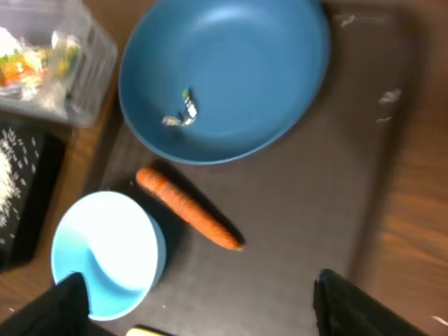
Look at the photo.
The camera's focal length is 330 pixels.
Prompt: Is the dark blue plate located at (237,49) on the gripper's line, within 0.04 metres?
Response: Nope.

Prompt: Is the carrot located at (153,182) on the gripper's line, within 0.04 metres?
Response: Nope.

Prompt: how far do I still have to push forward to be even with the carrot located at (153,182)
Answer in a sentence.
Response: Along the gripper's pointing direction, the carrot located at (153,182) lies ahead of the fingertips by 0.229 metres.

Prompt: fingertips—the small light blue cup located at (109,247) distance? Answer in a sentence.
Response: The gap between the jaw tips and the small light blue cup located at (109,247) is about 0.287 metres.

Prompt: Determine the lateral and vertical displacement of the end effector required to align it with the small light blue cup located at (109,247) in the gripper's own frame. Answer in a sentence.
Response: The sideways and vertical offset from the gripper's axis to the small light blue cup located at (109,247) is 0.096 metres left and 0.148 metres down.

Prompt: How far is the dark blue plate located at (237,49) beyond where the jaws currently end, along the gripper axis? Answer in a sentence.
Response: In the pointing direction, the distance still to close between the jaws and the dark blue plate located at (237,49) is 0.306 metres.

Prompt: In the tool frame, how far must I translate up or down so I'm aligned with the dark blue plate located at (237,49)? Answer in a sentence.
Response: The up/down offset of the dark blue plate located at (237,49) from the tool axis, in the gripper's frame, is 0.052 metres up.

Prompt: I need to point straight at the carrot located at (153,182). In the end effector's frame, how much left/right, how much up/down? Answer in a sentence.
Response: The in-plane displacement from the gripper axis to the carrot located at (153,182) amounts to 0.043 metres left and 0.069 metres down.

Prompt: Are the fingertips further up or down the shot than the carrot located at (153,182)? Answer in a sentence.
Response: In the shot, the fingertips appear further down.

